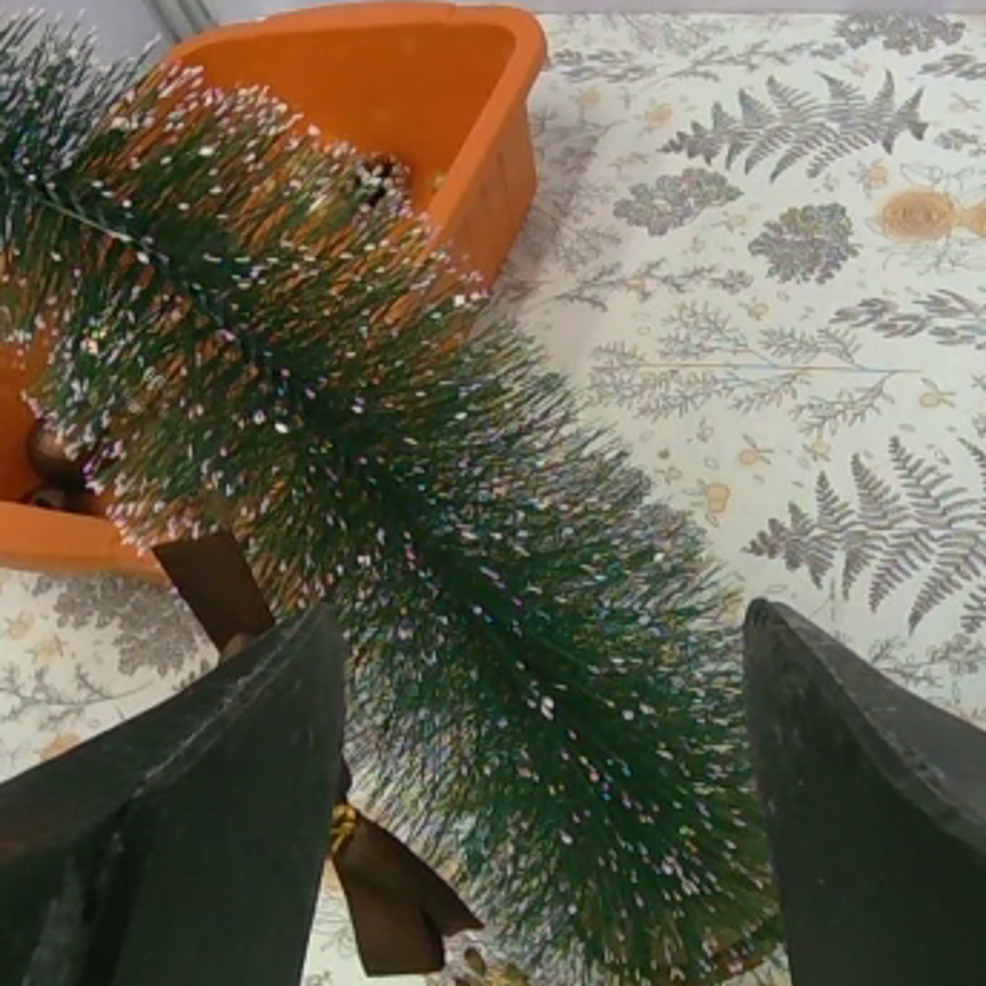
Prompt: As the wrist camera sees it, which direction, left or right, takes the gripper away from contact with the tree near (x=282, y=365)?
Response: right

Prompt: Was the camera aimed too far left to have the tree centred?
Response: no

